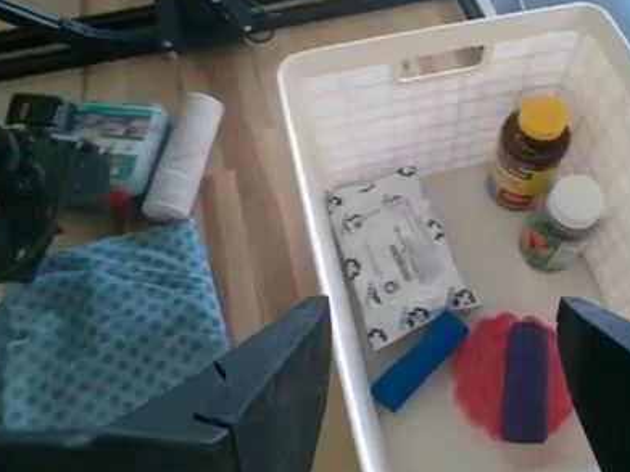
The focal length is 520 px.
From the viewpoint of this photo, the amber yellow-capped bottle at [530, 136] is 50cm away.
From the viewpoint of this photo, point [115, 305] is 55cm away.
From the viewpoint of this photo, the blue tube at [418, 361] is 51cm away.
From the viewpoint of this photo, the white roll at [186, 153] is 63cm away.
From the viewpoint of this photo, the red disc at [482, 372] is 49cm away.
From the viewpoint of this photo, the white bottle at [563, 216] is 47cm away.
